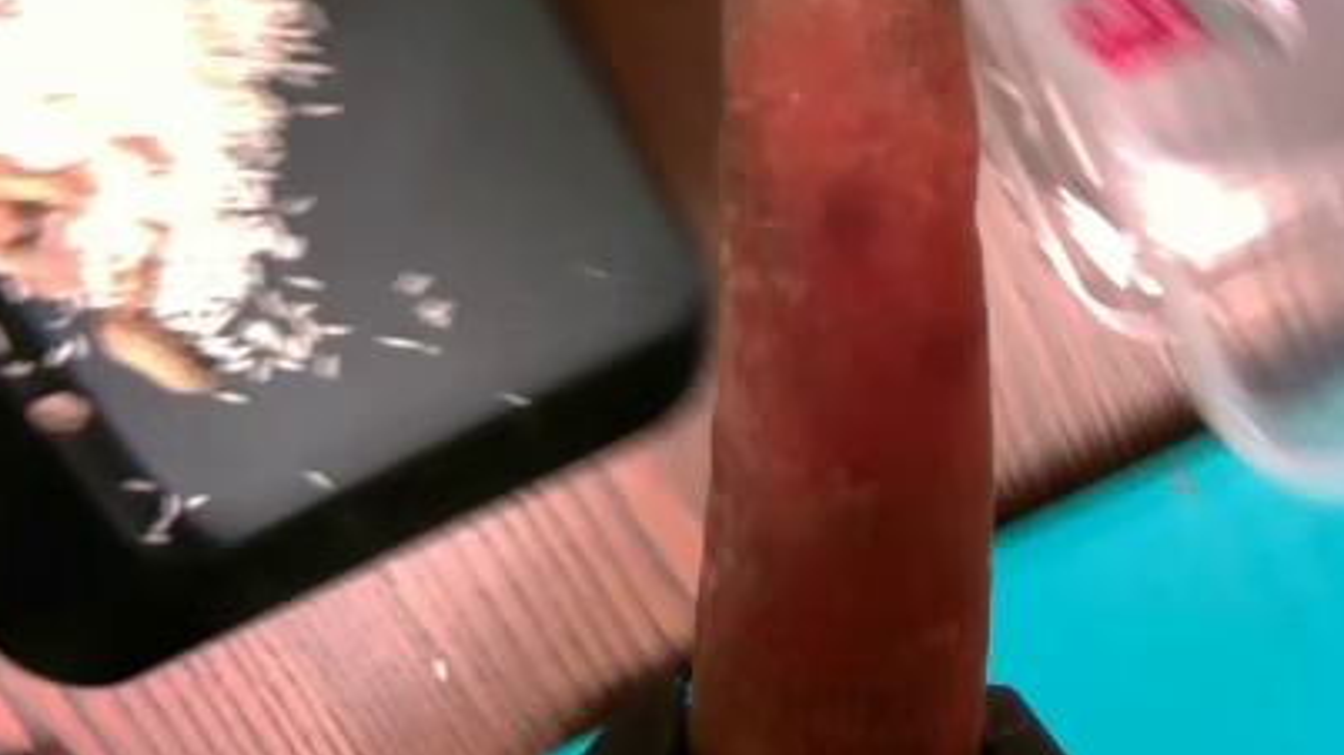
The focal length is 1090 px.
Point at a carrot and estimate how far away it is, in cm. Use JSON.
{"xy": [844, 582], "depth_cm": 7.6}
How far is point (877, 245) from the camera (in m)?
0.078
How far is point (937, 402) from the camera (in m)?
0.079
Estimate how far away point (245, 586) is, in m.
0.271
